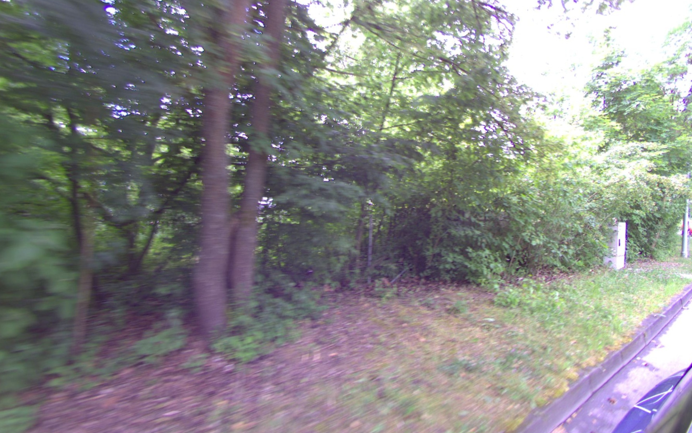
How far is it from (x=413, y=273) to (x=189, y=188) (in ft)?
13.3

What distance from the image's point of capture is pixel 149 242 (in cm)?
439

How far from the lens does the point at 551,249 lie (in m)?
7.81

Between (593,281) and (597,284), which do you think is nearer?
(597,284)

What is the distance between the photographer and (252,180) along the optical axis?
346 centimetres

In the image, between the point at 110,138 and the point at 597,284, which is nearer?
the point at 110,138

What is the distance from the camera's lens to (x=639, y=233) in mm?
11725

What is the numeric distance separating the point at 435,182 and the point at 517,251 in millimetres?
2093

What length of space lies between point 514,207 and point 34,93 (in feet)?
21.1

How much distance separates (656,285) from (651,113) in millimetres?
6632

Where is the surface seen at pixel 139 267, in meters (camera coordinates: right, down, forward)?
(-2.36, 0.56, 4.36)

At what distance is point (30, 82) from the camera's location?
7.12 ft

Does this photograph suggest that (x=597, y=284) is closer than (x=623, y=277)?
Yes

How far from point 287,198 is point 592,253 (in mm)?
8988

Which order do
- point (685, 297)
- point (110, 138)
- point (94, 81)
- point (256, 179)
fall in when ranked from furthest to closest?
point (685, 297) > point (256, 179) > point (110, 138) > point (94, 81)

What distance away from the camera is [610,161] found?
9.05m

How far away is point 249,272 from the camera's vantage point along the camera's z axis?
5.88 metres

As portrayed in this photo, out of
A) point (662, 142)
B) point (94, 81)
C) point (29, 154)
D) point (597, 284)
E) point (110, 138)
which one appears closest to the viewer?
point (29, 154)

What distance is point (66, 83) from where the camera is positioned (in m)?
2.12

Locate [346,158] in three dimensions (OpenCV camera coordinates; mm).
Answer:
(8, -597, 4138)

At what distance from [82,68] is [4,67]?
0.74 metres

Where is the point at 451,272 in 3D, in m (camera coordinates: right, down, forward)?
(1.81, 0.93, 6.72)

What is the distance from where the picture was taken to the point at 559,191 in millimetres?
7351
